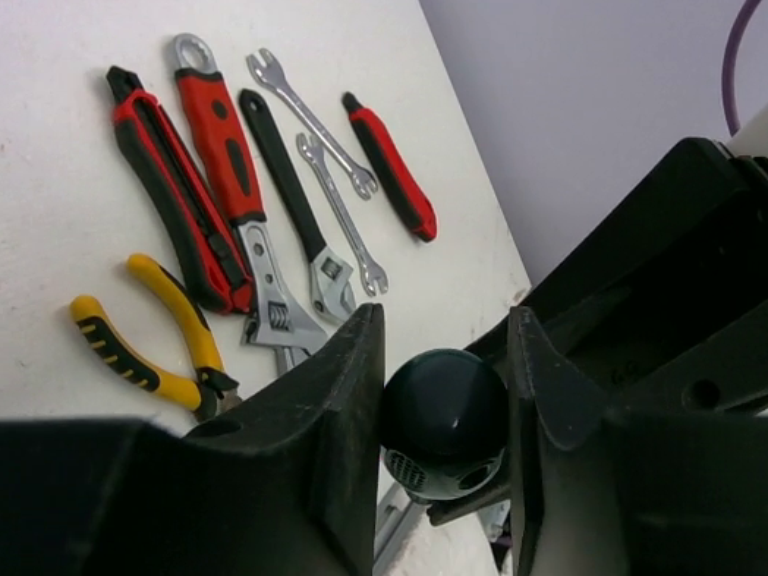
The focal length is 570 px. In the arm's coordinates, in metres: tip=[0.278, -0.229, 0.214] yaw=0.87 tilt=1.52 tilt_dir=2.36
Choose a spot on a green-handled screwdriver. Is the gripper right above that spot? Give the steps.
Green-handled screwdriver: pixel (441, 414)
Spot straight below the gripper: (26, 441)
Gap right in the picture: about -0.005 m (measured in the arm's xy plane; from this camera angle, the point appears right of the landing spot)
Gap up in the picture: about -0.027 m (measured in the arm's xy plane; from this camera angle, the point appears above the landing spot)
Picture right, in the arm's axes = (cos(yaw), sin(yaw)) = (cos(0.87), sin(0.87)) = (0.645, 0.764)
Picture up, in the arm's axes = (-sin(yaw), cos(yaw)) = (-0.764, 0.645)
Move = gap right * picture right + gap up * picture up = -0.005 * (0.645, 0.764) + (-0.027) * (-0.764, 0.645) = (0.017, -0.021) m
Goal = tip + move = (0.278, -0.229) + (0.017, -0.021) = (0.295, -0.250) m
Length of the move = sqrt(0.017^2 + (-0.021)^2) = 0.027 m
Lined up (within 0.02 m)? 0.027 >= 0.02, so no
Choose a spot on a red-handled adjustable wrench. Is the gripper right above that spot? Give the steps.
Red-handled adjustable wrench: pixel (232, 191)
Spot straight below the gripper: (26, 441)
Gap right in the picture: about 0.049 m
Gap up in the picture: about 0.170 m
Picture right, in the arm's axes = (cos(yaw), sin(yaw)) = (cos(0.87), sin(0.87)) = (0.645, 0.764)
Picture up, in the arm's axes = (-sin(yaw), cos(yaw)) = (-0.764, 0.645)
Move = gap right * picture right + gap up * picture up = 0.049 * (0.645, 0.764) + 0.170 * (-0.764, 0.645) = (-0.098, 0.147) m
Goal = tip + move = (0.278, -0.229) + (-0.098, 0.147) = (0.180, -0.082) m
Length of the move = sqrt((-0.098)^2 + 0.147^2) = 0.177 m
Lined up (within 0.02 m)? 0.177 >= 0.02, so no
